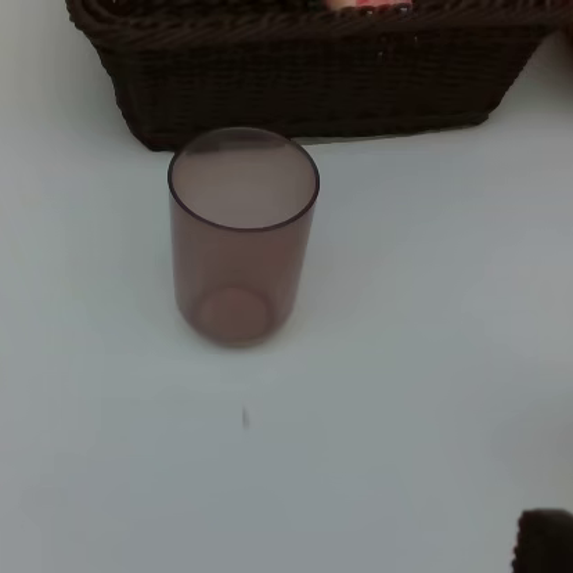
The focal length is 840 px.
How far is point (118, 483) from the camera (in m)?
0.38
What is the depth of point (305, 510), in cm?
38.1
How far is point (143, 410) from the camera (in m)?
0.41
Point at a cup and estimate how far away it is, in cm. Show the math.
Position in the image: (244, 186)
Edge pixels: (244, 128), (244, 345)
Apparent span = 345 − 128 = 217 px
True span ≈ 10.7 cm
Distance = focal length × true span / apparent span = 840 × 10.7 / 217 = 41.4 cm
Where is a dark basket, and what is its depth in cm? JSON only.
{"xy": [291, 68], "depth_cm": 47.4}
